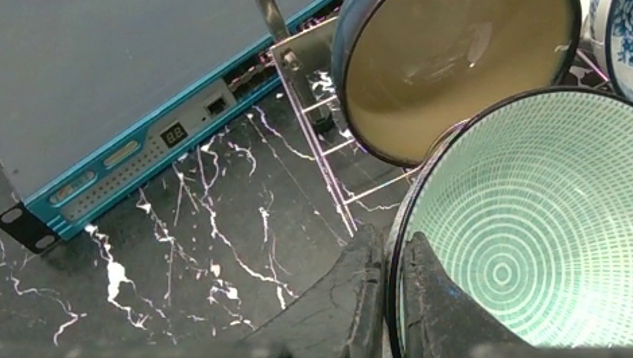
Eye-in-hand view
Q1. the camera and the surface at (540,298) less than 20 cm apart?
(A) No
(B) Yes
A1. (B)

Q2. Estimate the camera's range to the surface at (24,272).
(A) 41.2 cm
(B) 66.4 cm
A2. (A)

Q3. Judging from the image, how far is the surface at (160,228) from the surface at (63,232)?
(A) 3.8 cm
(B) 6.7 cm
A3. (B)

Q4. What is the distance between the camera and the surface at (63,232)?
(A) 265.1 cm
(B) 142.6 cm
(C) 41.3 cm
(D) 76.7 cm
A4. (C)

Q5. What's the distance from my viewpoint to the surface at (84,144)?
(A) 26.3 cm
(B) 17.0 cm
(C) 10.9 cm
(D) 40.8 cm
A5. (D)

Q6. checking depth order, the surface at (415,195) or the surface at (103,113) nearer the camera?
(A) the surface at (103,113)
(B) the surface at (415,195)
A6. (B)

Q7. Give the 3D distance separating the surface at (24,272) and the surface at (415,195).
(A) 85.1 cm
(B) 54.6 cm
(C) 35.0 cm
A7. (C)

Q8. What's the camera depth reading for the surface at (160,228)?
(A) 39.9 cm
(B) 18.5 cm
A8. (A)

